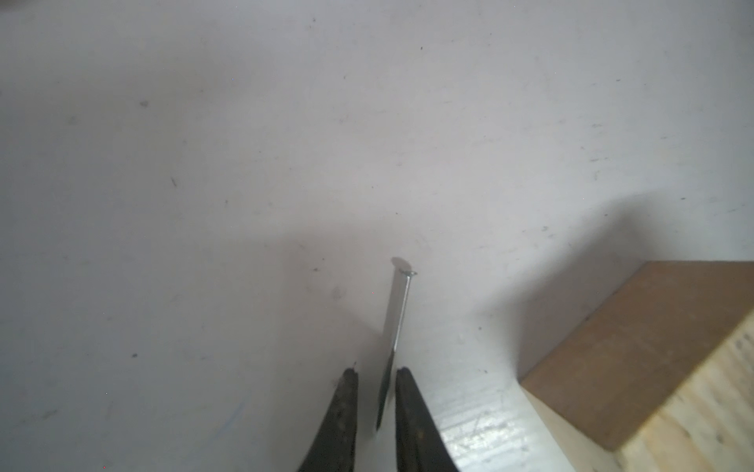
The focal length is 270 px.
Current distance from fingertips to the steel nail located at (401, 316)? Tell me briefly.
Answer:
23 millimetres from the fingertips.
